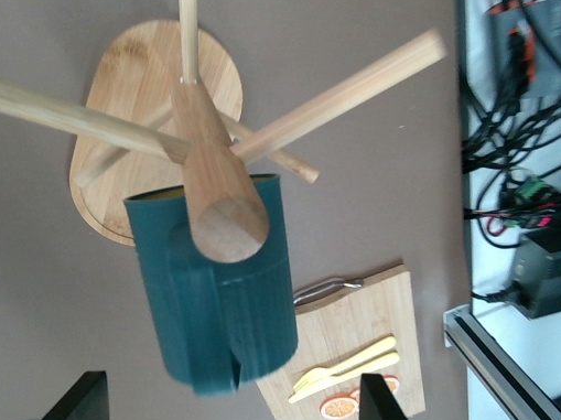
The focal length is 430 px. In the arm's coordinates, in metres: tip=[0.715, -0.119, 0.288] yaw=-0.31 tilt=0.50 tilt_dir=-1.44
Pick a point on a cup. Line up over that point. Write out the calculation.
Cup: pixel (224, 316)
Going straight down, the gripper lands at: (226, 367)
Error right in the image ~ 0.002 m
Error up in the image ~ 0.020 m
Image right, in the arm's axes = (cos(yaw), sin(yaw)) = (cos(-0.31), sin(-0.31)) = (0.952, -0.305)
Image up, in the arm's axes = (-sin(yaw), cos(yaw)) = (0.305, 0.952)
Move = error right * image right + error up * image up = 0.002 * (0.952, -0.305) + 0.020 * (0.305, 0.952) = (0.008, 0.018) m
Target = tip + move = (0.715, -0.119) + (0.008, 0.018) = (0.723, -0.101) m
Length of the move = sqrt(0.008**2 + 0.018**2) = 0.01970 m
Lined up before moving (within 0.02 m)? 0.01970 < 0.02, so yes
